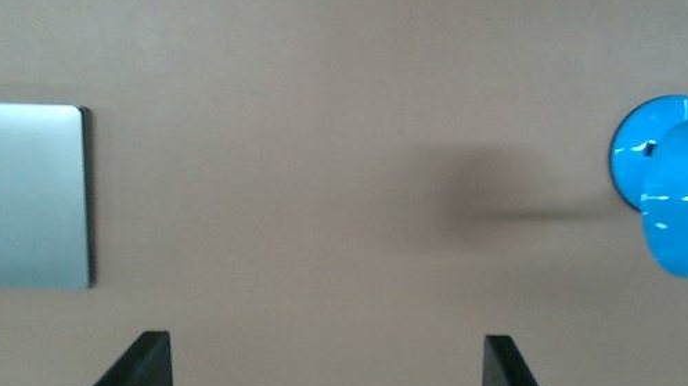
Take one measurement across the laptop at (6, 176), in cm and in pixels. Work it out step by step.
Real span ≈ 21.0 cm
Edges: (6, 104), (6, 287)
Span in the image = 287 − 104 = 183 px
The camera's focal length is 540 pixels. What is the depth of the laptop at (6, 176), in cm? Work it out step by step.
Distance = focal length × real span / span in the image = 540 × 21.0 / 183 = 62.0 cm
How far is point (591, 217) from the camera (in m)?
0.62
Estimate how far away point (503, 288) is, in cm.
62.5
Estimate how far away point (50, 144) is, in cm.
59.3
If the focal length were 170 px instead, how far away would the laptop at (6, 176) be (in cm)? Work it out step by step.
Distance = focal length × real span / span in the image = 170 × 21.0 / 183 = 19.5 cm
